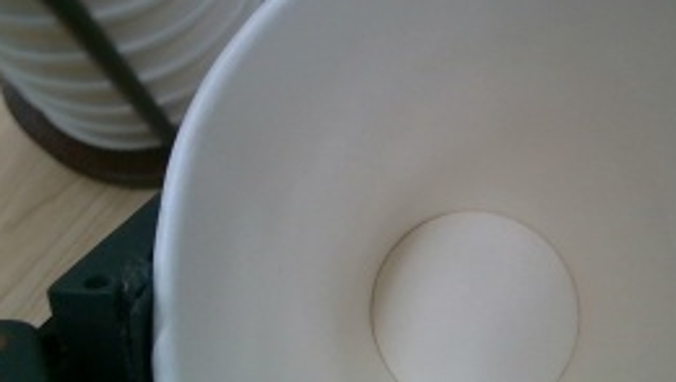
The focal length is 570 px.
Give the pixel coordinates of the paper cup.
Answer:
(513, 206)

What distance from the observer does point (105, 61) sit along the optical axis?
0.446 feet

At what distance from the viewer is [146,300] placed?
0.228 feet

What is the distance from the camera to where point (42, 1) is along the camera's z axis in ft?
0.375

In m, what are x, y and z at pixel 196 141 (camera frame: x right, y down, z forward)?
(-0.017, -0.006, 0.072)

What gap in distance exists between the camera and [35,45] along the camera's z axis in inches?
5.78

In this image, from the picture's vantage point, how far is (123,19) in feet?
0.462

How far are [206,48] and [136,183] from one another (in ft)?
0.207

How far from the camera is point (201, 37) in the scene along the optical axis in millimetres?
163

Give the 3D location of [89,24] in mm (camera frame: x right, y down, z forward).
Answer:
(-51, -34, 124)

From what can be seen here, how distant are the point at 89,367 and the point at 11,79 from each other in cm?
13.3

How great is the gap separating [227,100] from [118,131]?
0.419ft

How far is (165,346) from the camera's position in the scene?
6.8cm

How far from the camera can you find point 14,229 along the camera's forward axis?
20.8 cm

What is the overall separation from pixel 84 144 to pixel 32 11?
0.077m
